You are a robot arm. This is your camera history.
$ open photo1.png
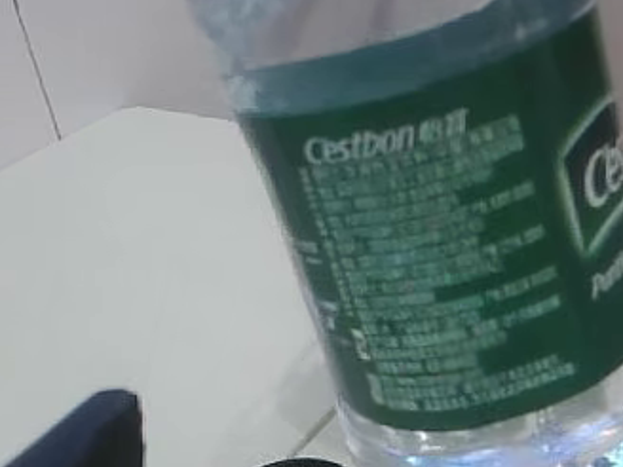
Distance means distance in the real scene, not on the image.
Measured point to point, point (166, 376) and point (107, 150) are 45.3 cm apart.
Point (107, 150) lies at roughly 109.4 cm from the camera.
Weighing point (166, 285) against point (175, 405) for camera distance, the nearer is point (175, 405).
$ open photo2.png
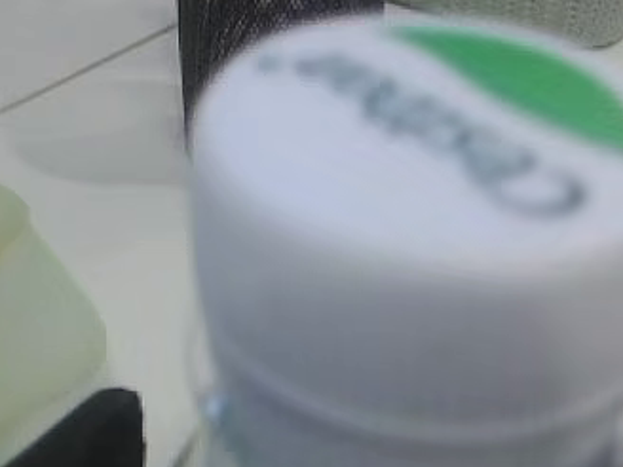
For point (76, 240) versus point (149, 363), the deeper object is point (76, 240).
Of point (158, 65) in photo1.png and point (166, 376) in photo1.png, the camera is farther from point (158, 65) in photo1.png.
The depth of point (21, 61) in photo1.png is 107.2 cm.
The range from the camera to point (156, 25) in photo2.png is 49.4 cm.
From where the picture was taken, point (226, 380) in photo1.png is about 69.4 cm away.
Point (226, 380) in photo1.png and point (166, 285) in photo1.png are 15.3 cm apart.
